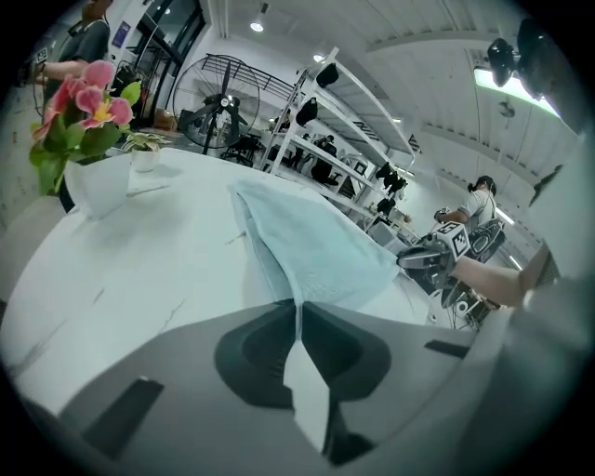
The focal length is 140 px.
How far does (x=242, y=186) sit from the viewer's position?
1.069 ft

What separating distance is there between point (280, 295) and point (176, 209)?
0.584 ft

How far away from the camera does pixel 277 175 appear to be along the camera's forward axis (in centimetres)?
130.1

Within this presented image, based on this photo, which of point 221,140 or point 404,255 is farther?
point 221,140

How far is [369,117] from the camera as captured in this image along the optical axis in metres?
1.471

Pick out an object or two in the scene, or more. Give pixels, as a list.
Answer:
- towel (307,243)

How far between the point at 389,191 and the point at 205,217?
2564 millimetres

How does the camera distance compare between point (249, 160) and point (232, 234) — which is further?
point (249, 160)

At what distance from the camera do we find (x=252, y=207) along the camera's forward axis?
0.809ft

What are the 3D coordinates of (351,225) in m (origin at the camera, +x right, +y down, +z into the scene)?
(0.198, -0.034, 0.484)

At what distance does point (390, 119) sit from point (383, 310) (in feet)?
6.820

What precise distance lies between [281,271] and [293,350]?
0.080 meters

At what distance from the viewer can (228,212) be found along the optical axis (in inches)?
8.30

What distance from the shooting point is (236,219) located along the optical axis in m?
0.207

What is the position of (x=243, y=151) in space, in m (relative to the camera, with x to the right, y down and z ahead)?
(-1.015, -1.586, 2.336)

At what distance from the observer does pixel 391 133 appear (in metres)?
1.494

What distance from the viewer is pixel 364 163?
67.30 inches

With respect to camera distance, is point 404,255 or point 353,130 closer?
point 404,255
